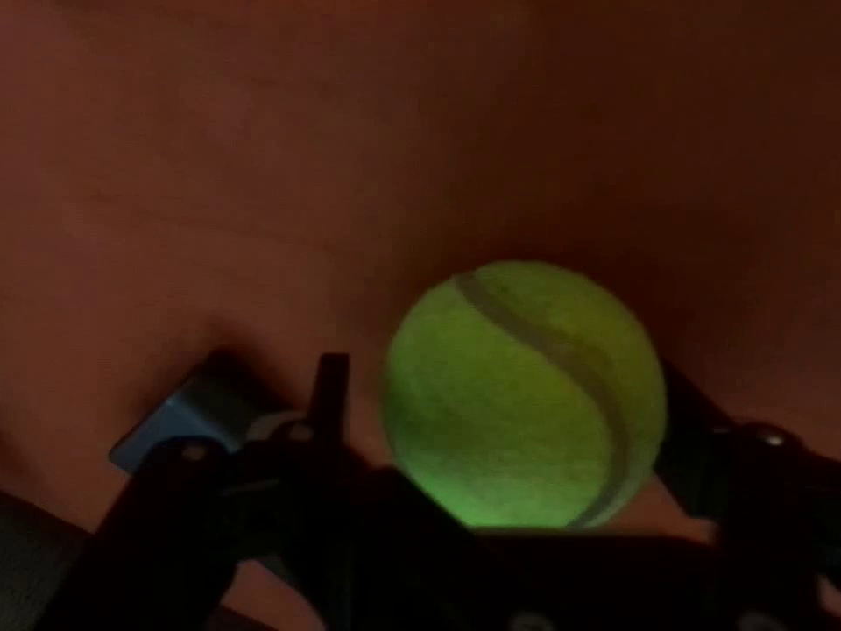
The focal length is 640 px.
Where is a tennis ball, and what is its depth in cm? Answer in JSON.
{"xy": [525, 406], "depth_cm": 12.1}
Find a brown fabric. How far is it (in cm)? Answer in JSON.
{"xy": [225, 165], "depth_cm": 15.7}
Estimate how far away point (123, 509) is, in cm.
9.7
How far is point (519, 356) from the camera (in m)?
0.122
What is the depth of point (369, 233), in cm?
15.5
